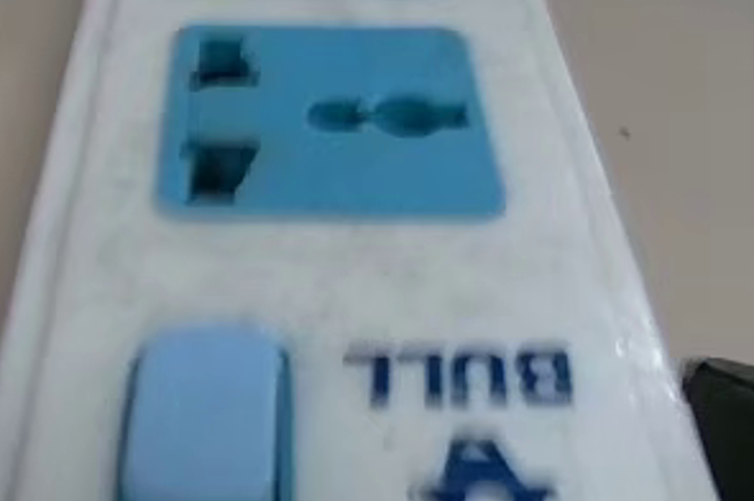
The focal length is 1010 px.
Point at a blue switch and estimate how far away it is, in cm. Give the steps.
Position in the image: (205, 458)
Opposite edges: (123, 438), (290, 438)
Size in the image = 290 - 123 = 167 px
Physical size ≈ 1.2 cm
Distance from the camera = focal length * physical size / size in the image = 1010 * 1.2 / 167 = 7.3 cm
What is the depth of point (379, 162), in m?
0.09
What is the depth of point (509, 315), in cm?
8.1
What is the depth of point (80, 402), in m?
0.07
